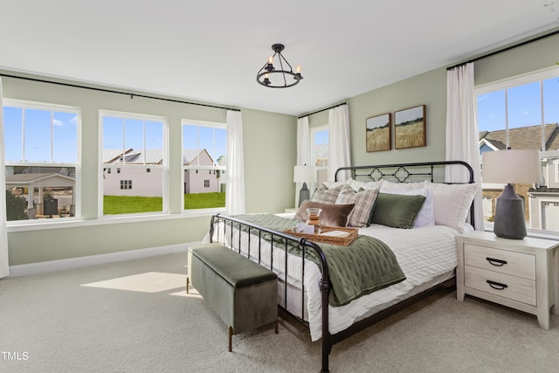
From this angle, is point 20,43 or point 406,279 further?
point 20,43

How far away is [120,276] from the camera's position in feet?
10.7

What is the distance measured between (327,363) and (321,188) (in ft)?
8.17

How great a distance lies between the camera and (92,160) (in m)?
3.79

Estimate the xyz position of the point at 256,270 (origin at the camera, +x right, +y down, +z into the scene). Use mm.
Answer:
(-165, 598, 1899)

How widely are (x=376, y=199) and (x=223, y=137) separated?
3121 millimetres

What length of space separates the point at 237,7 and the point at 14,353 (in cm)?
298

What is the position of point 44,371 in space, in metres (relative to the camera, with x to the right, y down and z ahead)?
(-1.44, 1.14, 1.63)

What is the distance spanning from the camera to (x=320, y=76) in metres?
3.57

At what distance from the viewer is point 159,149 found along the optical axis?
4375mm

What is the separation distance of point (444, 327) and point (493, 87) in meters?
2.52

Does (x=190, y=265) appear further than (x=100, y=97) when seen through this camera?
No

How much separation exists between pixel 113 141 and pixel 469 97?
4.76 metres

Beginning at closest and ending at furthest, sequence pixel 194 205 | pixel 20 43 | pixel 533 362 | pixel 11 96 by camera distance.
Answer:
pixel 533 362, pixel 20 43, pixel 11 96, pixel 194 205

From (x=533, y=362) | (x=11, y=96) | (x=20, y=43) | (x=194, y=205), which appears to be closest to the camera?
(x=533, y=362)

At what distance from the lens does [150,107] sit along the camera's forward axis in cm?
420

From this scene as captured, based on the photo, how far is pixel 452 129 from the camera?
3.09 meters

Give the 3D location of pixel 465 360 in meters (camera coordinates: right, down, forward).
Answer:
(1.19, 1.11, 1.71)

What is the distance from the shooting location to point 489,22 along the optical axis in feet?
7.73

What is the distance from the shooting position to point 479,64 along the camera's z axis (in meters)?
2.95

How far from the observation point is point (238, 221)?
8.41 ft

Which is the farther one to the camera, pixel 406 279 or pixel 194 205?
pixel 194 205

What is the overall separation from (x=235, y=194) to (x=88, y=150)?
225cm
